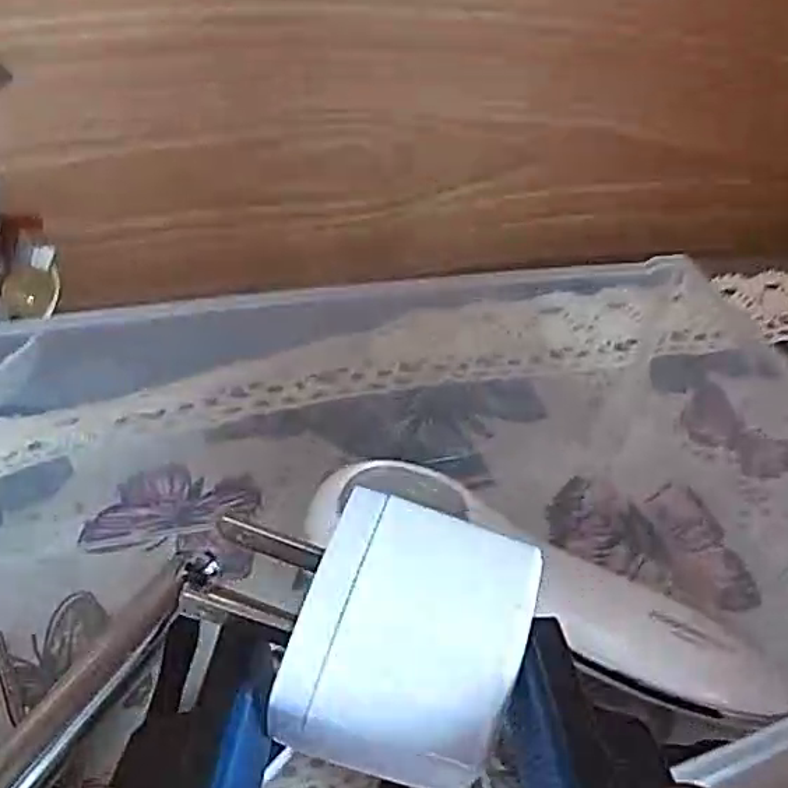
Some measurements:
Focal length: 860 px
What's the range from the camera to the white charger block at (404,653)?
10.5cm
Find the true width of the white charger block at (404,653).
2.9cm
